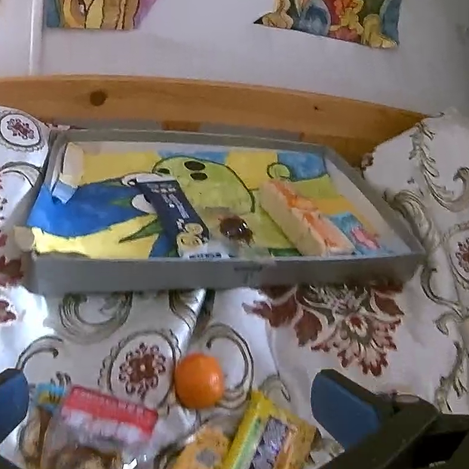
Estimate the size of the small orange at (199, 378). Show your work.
Physical size ≈ 3.6 cm
Opposite edges: (199, 353), (199, 408)
Size in the image = 408 - 353 = 55 px
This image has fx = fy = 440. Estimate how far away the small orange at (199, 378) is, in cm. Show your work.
Distance = focal length × physical size / size in the image = 440 × 3.6 / 55 = 28.8 cm
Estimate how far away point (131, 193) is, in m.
0.47
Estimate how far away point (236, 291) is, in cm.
36.0
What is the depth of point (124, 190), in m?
0.47
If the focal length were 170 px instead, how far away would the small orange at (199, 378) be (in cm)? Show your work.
Distance = focal length × physical size / size in the image = 170 × 3.6 / 55 = 11.1 cm
